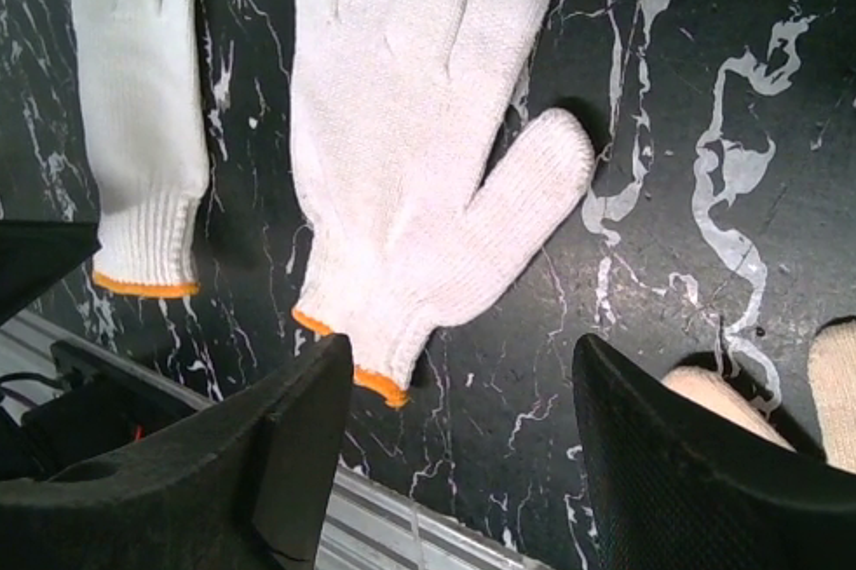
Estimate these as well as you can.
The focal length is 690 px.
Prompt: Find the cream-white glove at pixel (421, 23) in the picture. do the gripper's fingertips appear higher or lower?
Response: Lower

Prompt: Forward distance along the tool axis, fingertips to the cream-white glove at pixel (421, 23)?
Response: About 14.5 centimetres

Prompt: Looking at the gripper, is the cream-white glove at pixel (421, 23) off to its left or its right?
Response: Left

